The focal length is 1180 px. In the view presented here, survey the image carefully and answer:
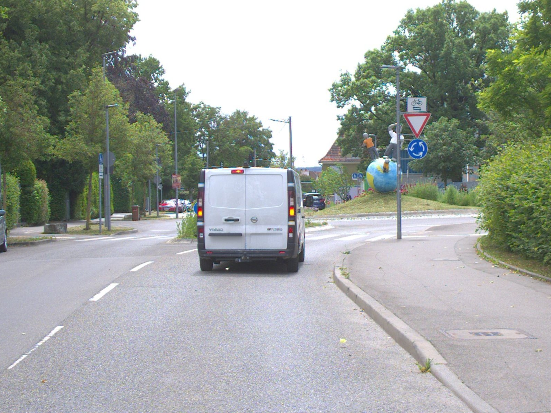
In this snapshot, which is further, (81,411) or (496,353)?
(496,353)

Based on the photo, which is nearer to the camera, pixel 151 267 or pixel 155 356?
pixel 155 356

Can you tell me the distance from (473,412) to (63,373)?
357cm

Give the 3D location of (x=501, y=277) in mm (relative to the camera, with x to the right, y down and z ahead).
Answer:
(3590, 1129, 18750)

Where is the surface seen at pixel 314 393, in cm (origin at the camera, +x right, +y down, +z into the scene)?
(29, 141, 895)

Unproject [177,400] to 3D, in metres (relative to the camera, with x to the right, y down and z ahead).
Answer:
(-0.72, 1.41, 8.66)

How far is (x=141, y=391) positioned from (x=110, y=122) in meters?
41.5

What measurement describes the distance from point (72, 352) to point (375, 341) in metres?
3.09

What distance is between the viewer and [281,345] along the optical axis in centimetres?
1164

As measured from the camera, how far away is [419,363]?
413 inches

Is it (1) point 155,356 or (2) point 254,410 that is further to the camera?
(1) point 155,356

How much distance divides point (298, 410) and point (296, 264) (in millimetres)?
13197

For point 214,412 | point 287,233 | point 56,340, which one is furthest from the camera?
point 287,233

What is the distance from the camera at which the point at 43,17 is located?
71.2 meters

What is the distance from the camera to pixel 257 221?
20.9 metres

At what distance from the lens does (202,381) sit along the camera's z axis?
9.42 metres

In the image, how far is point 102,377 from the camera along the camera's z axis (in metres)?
9.61

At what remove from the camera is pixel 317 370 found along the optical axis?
400 inches

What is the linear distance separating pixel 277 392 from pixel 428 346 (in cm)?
221

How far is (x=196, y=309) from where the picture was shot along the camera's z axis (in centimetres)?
1502

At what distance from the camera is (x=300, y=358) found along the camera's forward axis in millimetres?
10798

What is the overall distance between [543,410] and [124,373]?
3645 mm

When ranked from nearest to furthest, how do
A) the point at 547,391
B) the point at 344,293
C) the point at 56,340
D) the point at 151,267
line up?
1. the point at 547,391
2. the point at 56,340
3. the point at 344,293
4. the point at 151,267
